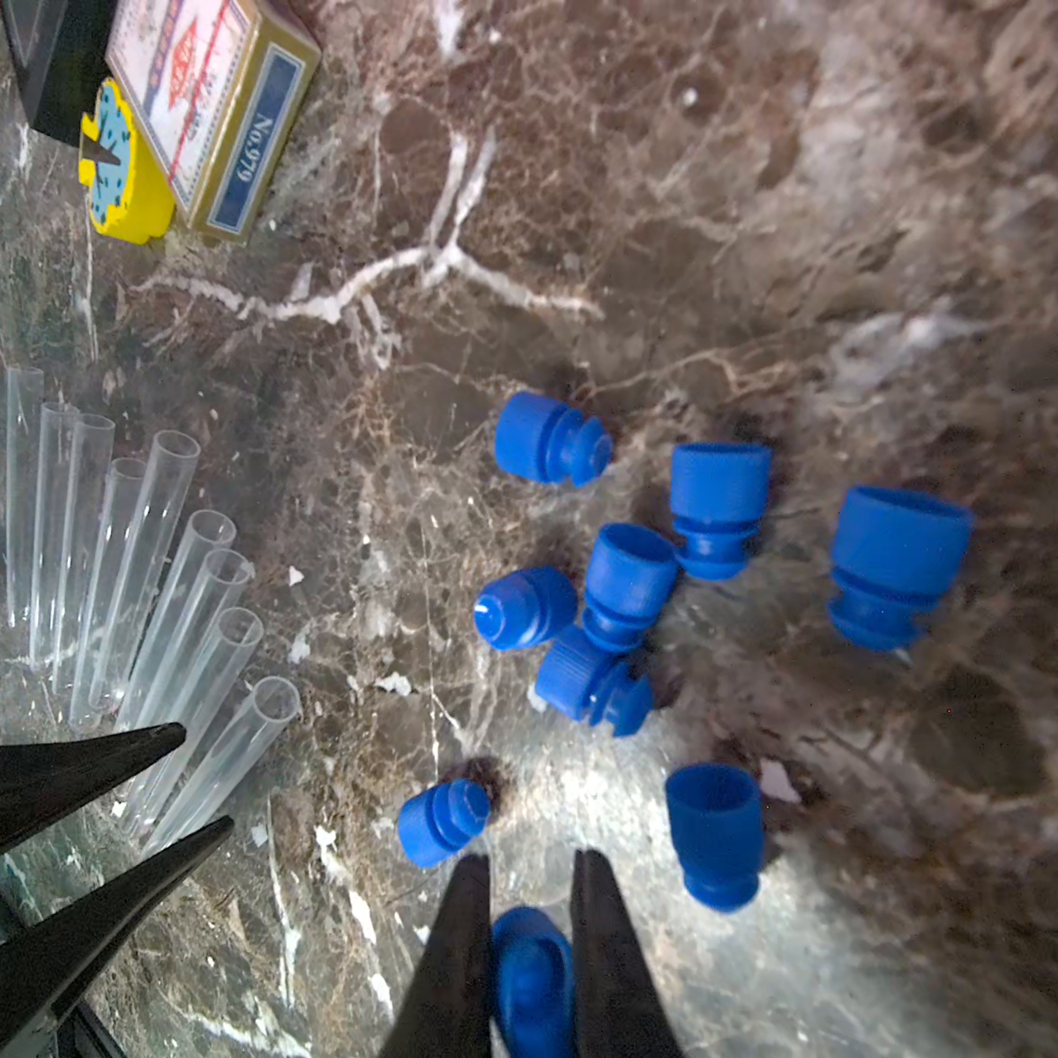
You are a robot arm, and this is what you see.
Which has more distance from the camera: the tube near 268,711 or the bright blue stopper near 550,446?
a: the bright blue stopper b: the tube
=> b
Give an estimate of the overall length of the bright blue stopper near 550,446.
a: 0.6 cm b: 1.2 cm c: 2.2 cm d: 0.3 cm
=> c
